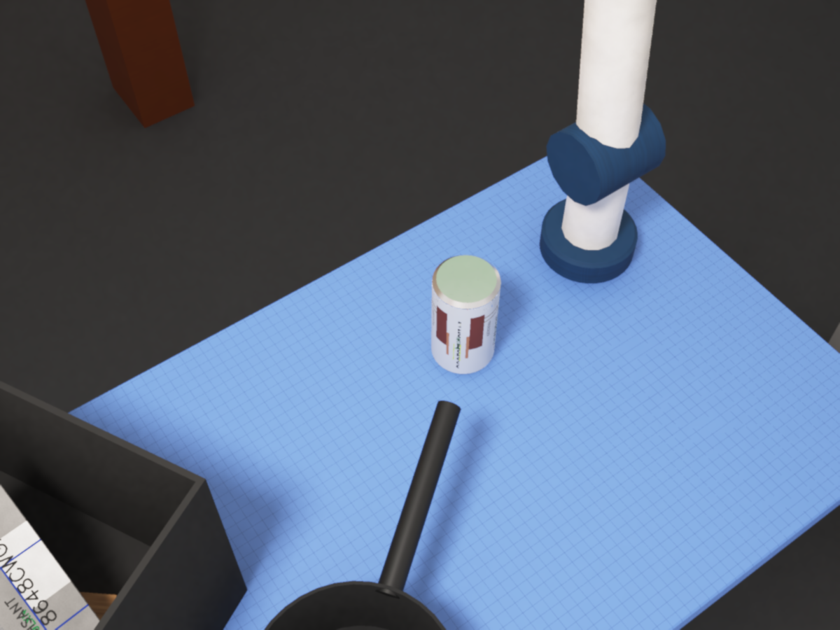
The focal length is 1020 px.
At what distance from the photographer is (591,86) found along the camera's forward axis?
0.95m

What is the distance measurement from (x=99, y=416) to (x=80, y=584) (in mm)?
177

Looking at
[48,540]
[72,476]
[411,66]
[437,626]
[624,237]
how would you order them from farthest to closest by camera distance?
[411,66] > [624,237] > [48,540] > [72,476] > [437,626]

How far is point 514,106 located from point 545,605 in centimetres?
187.0

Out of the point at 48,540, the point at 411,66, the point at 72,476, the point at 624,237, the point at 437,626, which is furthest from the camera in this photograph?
the point at 411,66

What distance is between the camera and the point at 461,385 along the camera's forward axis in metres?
1.05

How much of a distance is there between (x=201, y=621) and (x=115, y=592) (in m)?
0.12

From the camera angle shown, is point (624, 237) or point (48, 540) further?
point (624, 237)

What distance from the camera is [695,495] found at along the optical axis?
0.98 meters

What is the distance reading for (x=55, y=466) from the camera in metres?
0.89

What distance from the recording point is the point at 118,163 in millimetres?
2491

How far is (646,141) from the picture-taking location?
1007mm

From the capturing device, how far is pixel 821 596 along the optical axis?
1.85 meters

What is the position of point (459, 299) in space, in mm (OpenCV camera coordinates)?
(37, -15, 966)

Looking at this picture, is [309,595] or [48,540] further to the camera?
[48,540]

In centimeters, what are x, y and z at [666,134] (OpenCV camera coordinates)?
(61.3, -44.7, 254.4)

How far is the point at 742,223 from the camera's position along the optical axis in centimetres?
237.2

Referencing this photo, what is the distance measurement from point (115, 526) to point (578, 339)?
0.50 metres

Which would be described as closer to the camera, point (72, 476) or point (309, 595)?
point (309, 595)

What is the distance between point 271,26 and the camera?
9.166 feet

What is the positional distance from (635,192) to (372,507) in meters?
0.50

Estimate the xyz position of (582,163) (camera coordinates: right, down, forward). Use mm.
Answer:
(158, -148, 1000)

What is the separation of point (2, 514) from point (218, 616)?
199 mm
